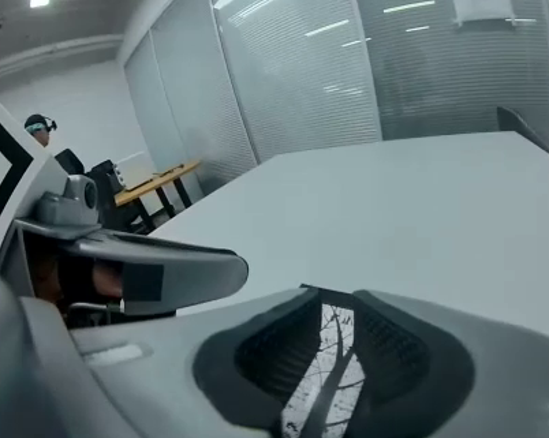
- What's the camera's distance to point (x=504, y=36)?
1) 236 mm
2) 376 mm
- 2
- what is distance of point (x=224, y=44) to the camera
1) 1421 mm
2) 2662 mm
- 1
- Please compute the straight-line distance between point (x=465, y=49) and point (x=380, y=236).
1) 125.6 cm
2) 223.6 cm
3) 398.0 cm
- 1
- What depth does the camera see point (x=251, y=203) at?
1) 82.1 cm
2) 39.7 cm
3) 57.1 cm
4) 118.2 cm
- 3
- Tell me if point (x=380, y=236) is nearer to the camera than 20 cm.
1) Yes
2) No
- 2
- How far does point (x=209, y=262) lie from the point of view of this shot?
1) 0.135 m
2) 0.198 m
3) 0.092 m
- 1
